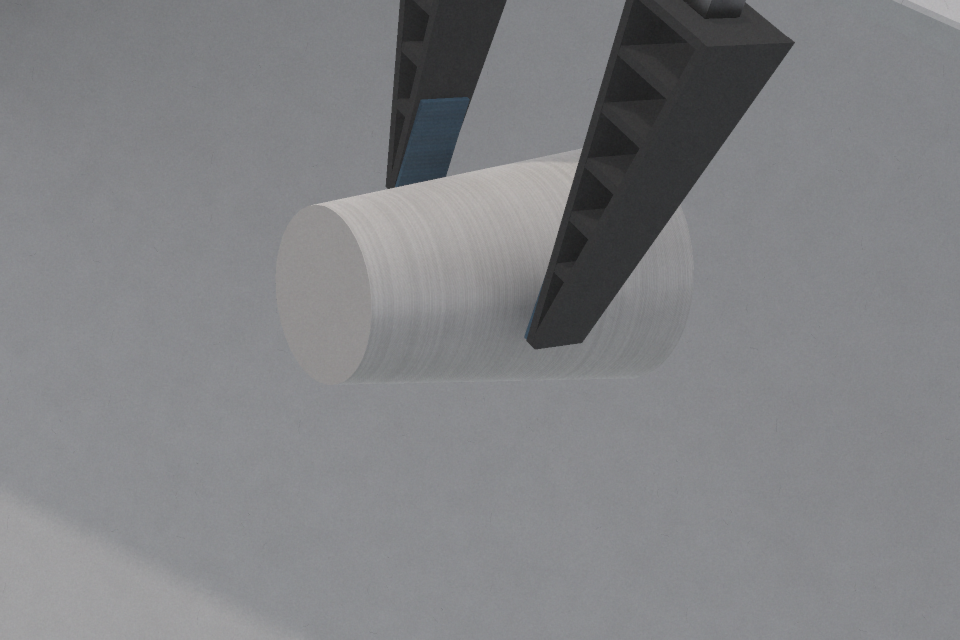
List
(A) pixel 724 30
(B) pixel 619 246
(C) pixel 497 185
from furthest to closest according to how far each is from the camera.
(C) pixel 497 185, (B) pixel 619 246, (A) pixel 724 30

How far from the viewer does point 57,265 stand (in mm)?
1859

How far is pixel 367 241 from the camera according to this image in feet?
1.984

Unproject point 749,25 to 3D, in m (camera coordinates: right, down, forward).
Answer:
(0.066, -0.072, 0.556)

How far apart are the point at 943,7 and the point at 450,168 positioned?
924 mm

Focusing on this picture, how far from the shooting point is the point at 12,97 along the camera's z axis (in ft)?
6.236

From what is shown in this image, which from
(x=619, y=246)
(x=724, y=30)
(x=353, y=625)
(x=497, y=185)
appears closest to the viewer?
(x=724, y=30)

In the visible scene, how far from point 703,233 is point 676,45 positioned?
129.8cm

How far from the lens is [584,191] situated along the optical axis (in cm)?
59.2

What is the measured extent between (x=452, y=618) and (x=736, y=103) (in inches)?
49.13

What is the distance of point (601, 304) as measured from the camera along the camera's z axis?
614 millimetres

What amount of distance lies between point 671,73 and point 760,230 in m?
1.319

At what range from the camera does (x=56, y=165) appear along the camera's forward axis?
74.16 inches

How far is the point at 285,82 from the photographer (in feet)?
6.249

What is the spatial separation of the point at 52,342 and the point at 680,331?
1.250 metres

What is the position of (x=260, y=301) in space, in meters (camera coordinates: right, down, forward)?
(-0.178, -0.015, 1.850)

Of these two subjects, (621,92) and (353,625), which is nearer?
(621,92)

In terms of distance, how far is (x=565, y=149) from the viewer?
188.7cm

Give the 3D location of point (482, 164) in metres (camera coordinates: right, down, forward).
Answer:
(0.002, -0.129, 1.884)

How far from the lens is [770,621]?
177.6 centimetres

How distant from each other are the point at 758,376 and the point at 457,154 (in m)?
0.308

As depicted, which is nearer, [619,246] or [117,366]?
[619,246]
